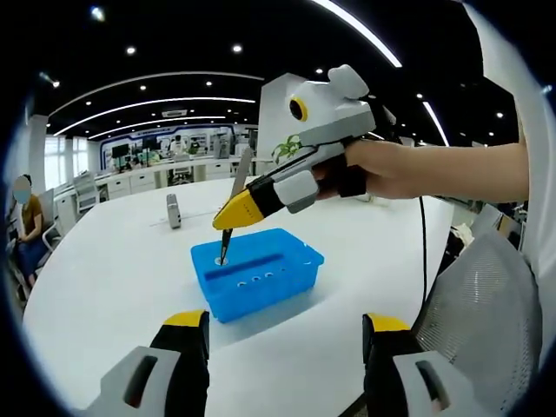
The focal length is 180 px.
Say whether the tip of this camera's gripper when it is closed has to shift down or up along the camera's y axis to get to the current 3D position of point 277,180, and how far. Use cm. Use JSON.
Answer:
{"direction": "up", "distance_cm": 9.4}

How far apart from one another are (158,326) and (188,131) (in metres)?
5.43

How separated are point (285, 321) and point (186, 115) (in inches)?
222.32

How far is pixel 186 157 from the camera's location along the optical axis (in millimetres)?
3507

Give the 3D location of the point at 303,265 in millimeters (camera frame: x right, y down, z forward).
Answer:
(20, 52, 232)

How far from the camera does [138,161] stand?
3527mm

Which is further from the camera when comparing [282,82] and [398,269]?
[282,82]

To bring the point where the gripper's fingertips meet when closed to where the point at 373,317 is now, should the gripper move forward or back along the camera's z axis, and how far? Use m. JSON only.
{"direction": "back", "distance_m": 0.019}

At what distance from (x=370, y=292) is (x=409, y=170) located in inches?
8.03

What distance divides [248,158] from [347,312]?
0.746 feet

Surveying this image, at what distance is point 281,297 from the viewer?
236 mm

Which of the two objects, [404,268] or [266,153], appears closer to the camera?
[404,268]

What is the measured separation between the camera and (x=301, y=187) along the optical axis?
13.9 centimetres

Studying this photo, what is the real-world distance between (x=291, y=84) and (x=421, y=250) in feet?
10.60

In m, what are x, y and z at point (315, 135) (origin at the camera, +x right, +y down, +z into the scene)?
(0.026, -0.084, 0.157)

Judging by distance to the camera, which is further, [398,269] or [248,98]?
[248,98]

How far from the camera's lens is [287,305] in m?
0.24

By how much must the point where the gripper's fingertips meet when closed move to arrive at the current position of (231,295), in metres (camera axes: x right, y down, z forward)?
(-0.064, 0.018, 0.064)

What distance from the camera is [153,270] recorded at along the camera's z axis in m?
0.26

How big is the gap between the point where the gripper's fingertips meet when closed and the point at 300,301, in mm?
138

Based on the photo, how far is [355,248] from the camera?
1.286 feet

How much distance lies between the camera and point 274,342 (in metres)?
0.18

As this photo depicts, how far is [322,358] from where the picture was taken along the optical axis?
0.523 feet

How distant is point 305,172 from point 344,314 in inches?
7.69

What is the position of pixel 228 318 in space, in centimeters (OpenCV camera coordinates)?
(-7.3, 11.4, 19.4)

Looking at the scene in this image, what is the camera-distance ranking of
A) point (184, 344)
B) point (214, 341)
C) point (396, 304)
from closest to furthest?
point (184, 344), point (214, 341), point (396, 304)

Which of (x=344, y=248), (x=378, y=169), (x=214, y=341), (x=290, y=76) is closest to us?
(x=378, y=169)
